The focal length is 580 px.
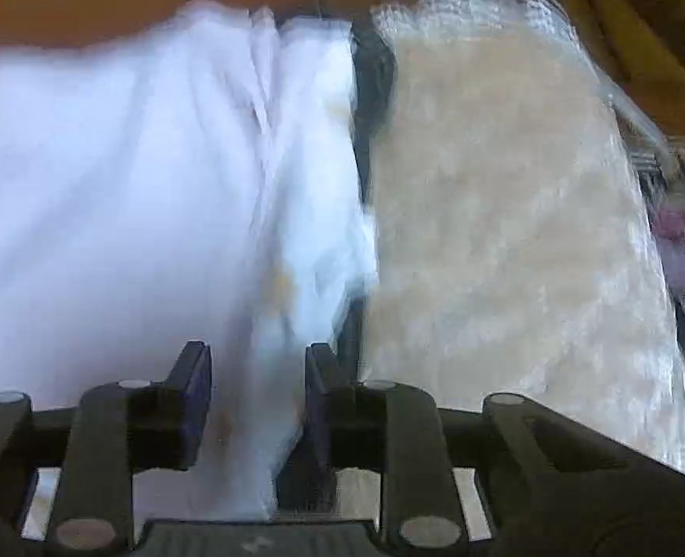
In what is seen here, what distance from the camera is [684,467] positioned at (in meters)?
0.193

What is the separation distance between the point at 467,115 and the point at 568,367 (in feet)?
0.398

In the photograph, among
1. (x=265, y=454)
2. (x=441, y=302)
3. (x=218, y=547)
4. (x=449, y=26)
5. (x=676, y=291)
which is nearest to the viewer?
(x=218, y=547)

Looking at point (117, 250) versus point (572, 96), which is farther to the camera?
point (572, 96)

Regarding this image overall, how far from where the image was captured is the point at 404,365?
0.209 meters

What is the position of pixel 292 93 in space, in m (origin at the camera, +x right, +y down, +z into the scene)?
(-0.018, -0.069, 0.213)

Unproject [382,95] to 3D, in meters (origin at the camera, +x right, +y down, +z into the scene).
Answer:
(0.019, -0.081, 0.256)

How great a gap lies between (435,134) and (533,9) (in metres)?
0.112

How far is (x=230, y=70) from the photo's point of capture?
21.2cm

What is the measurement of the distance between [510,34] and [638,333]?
16.6 cm

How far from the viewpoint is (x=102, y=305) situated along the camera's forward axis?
18.1cm

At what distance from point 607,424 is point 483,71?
172 millimetres

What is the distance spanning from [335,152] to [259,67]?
5.1 centimetres

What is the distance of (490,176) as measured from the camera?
241 mm

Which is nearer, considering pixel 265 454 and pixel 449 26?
pixel 265 454

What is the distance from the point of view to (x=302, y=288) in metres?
0.177

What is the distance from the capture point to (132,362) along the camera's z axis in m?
0.175

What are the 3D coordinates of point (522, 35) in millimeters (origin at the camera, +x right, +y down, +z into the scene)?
(98, -124, 281)

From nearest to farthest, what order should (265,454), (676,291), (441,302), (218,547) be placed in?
(218,547)
(265,454)
(441,302)
(676,291)

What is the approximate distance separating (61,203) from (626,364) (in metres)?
0.221

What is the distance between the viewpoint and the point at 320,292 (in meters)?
0.184

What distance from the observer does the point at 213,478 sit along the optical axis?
0.165 m
